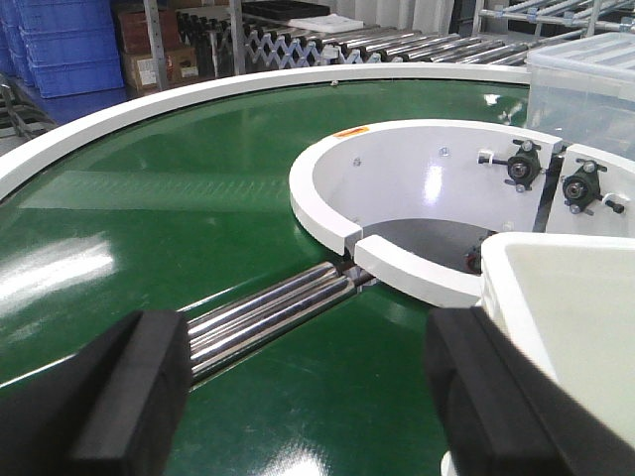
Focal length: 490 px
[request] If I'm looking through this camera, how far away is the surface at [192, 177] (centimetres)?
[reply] approximately 93.9 cm
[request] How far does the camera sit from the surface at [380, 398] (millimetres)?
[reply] approximately 483 mm
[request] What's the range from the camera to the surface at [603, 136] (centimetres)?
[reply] approximately 96.8 cm
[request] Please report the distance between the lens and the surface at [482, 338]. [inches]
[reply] approximately 4.0 in
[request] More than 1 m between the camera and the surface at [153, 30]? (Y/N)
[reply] Y
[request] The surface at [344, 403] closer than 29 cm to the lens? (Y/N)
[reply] N
